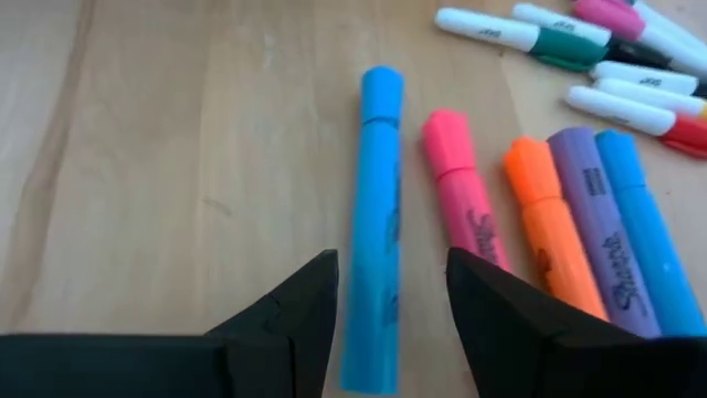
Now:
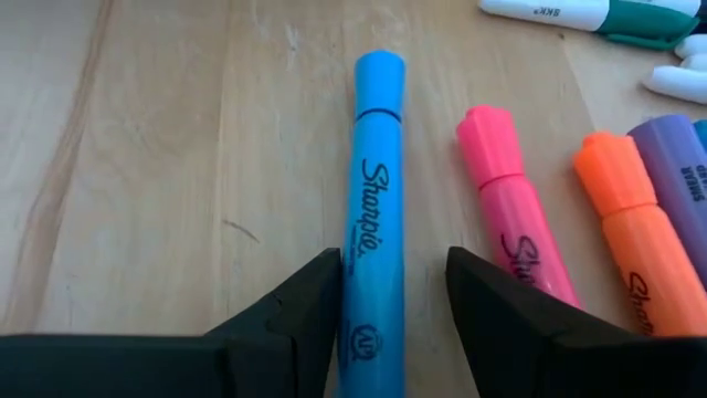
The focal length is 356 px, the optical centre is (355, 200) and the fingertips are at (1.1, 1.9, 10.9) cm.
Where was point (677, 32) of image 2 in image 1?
[591, 58]
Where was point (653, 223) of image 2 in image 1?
[558, 212]
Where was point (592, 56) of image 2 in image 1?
[525, 72]
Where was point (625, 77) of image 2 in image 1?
[551, 92]
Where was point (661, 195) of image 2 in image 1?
[566, 190]
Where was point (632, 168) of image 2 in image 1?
[546, 168]
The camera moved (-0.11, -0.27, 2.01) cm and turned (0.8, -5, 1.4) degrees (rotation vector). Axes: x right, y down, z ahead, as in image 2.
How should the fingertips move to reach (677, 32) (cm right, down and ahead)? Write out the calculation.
Match in image 1: (591, 58)
Lens distortion: small
Without the rotation = (591, 58) rotated by (-0.8, 5, -1.4) degrees = (633, 48)
Disparity in x = 633 - 677 = -44 px
Pixels from centre = 633 - 355 = 278 px
Depth = (focal length * move right - pixels from centre * move ahead) / disparity = (356 * (-0.11) - 278 * 2.01) / (-44) = (-39.16 - 558.78) / (-44) = -597.94 / (-44) = 13.6 cm
Right of the camera: about 12.5 cm
Down from the camera: about -6.5 cm
From the fingertips = (right, down, depth) - fingertips = (12.5, -6.5, 13.6) - (1.1, 1.9, 10.9) = (11.4, -8.4, 2.7) cm
Is that point where the fingertips would close? no
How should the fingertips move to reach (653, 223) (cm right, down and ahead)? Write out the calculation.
Match in image 1: (558, 212)
Lens distortion: small
Without the rotation = (558, 212) rotated by (-0.8, 5, -1.4) degrees = (602, 212)
Disparity in x = 602 - 653 = -51 px
Pixels from centre = 602 - 355 = 247 px
Depth = (focal length * move right - pixels from centre * move ahead) / disparity = (356 * (-0.11) - 247 * 2.01) / (-51) = (-39.16 - 496.47) / (-51) = -535.63 / (-51) = 10.5 cm
Right of the camera = (x - centre x) * depth / focal length = (653 - 355) * 10.5 / 356 = 8.8 cm
Down from the camera = (y - centre y) * depth / focal length = (223 - 200) * 10.5 / 356 = 0.7 cm
From the fingertips = (right, down, depth) - fingertips = (8.8, 0.7, 10.5) - (1.1, 1.9, 10.9) = (7.7, -1.2, -0.4) cm
Is that point where the fingertips would close? no
